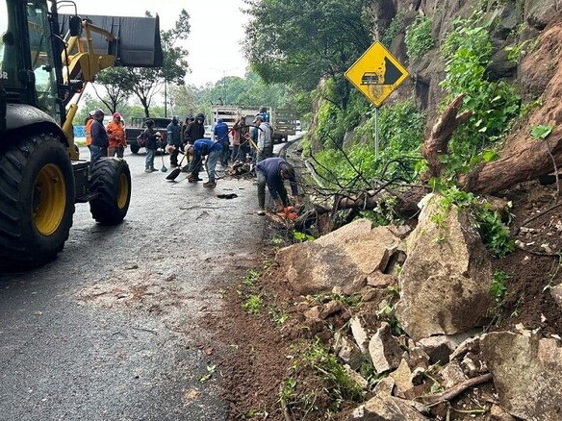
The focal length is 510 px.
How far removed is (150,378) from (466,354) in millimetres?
1928

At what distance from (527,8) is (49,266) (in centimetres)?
678

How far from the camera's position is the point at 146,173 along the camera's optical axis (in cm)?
1493

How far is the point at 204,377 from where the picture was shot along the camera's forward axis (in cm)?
329

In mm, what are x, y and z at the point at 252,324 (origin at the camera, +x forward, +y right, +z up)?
(4128, -227, -918)

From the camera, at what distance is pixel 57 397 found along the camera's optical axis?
9.96 feet

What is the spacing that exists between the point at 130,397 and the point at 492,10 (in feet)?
24.7

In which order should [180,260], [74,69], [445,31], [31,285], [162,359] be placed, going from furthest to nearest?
[445,31], [74,69], [180,260], [31,285], [162,359]

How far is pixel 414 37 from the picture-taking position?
1171cm

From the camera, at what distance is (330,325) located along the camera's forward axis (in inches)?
149

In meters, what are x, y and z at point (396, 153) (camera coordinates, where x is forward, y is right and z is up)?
(8.87, 2.03, 1.00)

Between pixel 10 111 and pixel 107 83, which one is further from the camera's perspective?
pixel 107 83

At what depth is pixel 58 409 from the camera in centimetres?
292

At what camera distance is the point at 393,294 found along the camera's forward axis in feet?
12.6

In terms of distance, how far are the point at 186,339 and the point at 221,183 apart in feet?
31.4

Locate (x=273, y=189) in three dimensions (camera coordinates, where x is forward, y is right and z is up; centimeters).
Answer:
(856, -12, 35)

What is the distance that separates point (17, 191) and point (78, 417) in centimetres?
279

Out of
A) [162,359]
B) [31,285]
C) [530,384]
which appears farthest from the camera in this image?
[31,285]

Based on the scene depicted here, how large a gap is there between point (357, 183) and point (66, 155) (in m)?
3.83

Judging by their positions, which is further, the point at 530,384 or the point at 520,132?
the point at 520,132

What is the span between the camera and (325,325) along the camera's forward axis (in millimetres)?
3774

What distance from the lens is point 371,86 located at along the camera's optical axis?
8288 mm

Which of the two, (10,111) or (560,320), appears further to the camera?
(10,111)
